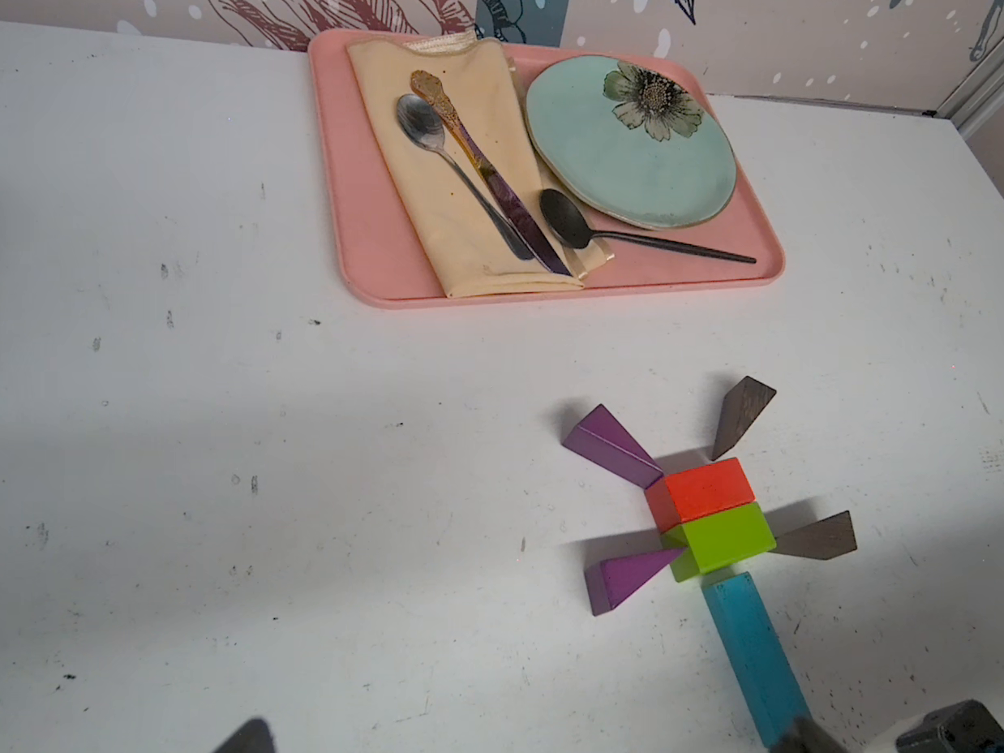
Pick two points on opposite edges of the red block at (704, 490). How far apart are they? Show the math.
True size: about 6.6 cm
Opposite edges: (651, 508), (745, 477)
Size in the image = sqrt((745 - 651)^2 + (508 - 477)^2) = 99 px
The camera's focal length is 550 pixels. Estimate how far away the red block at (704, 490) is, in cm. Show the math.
Depth = focal length * true size / size in the image = 550 * 6.6 / 99 = 36.7 cm
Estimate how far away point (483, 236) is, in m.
0.414
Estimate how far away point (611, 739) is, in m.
0.304
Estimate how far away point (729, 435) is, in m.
0.386
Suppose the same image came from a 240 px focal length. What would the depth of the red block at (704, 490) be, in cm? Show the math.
Depth = focal length * true size / size in the image = 240 * 6.6 / 99 = 16.0 cm
